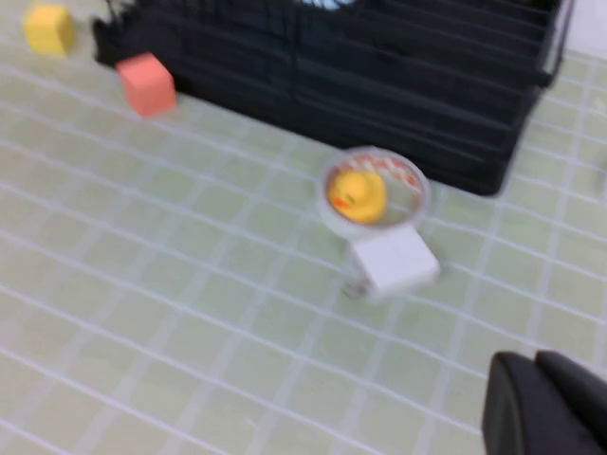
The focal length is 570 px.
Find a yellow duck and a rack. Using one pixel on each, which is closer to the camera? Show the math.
Yellow duck: pixel (357, 191), depth ~ 44.5 cm
Rack: pixel (432, 81), depth ~ 56.1 cm
Compare the depths: 44.5 < 56.1
Closer to the camera: yellow duck
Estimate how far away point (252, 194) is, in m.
0.48
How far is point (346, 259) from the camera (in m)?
0.45
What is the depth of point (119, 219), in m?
0.46
